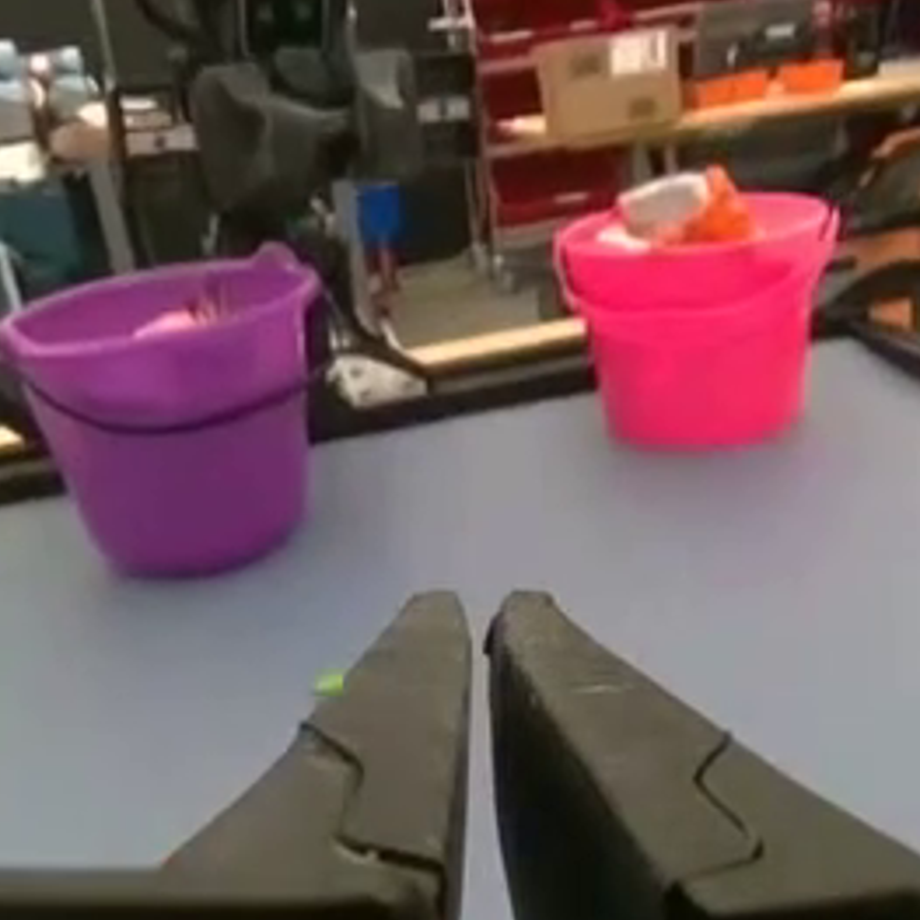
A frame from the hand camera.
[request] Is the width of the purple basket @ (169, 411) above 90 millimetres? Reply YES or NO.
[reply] YES
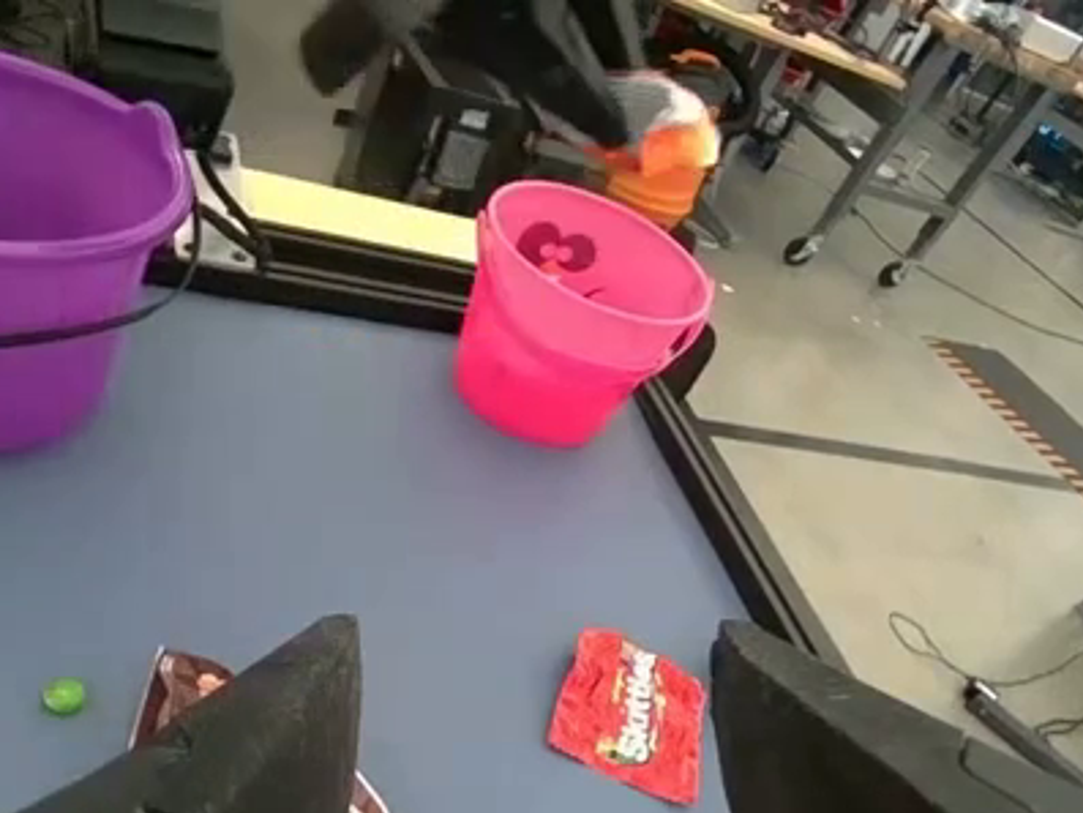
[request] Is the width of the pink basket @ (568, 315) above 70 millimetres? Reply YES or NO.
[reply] YES
